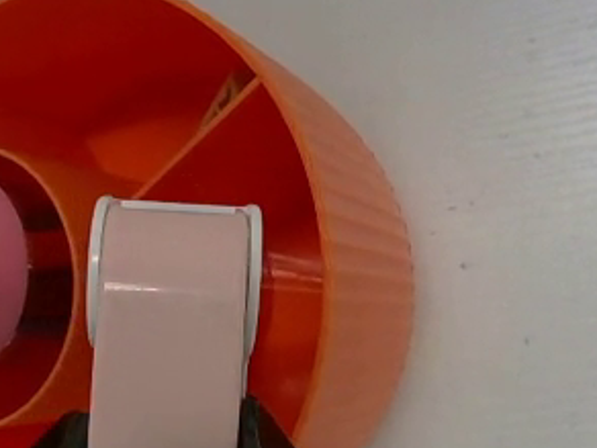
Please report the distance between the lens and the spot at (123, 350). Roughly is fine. It's 5 in away.
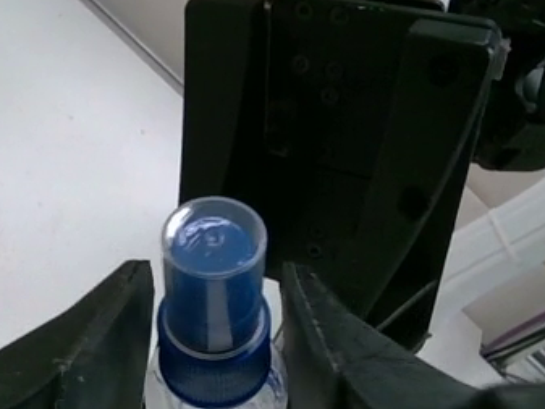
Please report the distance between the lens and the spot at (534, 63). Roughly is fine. It's 10 in away.
